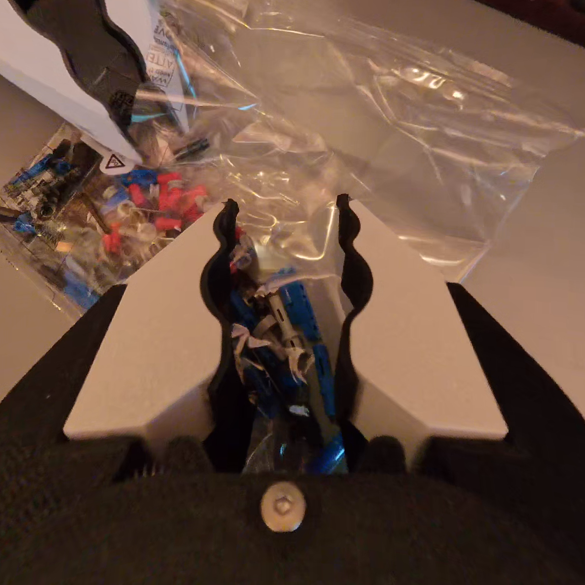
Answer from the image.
Pixel 450,572 from the pale grey tabletop at 574,302, distance? distance from pixel 450,572 to the pale grey tabletop at 574,302 is roughly 11.2 centimeters
Tell me which of pixel 409,264 and pixel 426,371 sits nearer to the lens. Comparing pixel 409,264 and pixel 426,371, the smaller distance from the camera belongs to pixel 426,371.
Camera-to-pale grey tabletop at 574,302 range? In camera coordinates, the pale grey tabletop at 574,302 has a depth of 12.9 centimeters.
Work out how far pixel 526,244 is from the camera's viewpoint. The z-distance from the camera to pixel 526,244 is 13.4 centimeters.
How much distance separates the camera from pixel 247,64? In this image, the depth of pixel 247,64 is roughly 17.0 centimeters.
Tell me the distance from the camera to pixel 263,420. Pixel 263,420 has a depth from the camera of 14.6 centimeters.
How far into the scene is pixel 552,42, counting from the camera? Pixel 552,42 is at a depth of 13.8 centimeters.
please estimate depth for pixel 450,572 From the viewpoint of this photo, pixel 450,572 is 4.9 centimeters away.
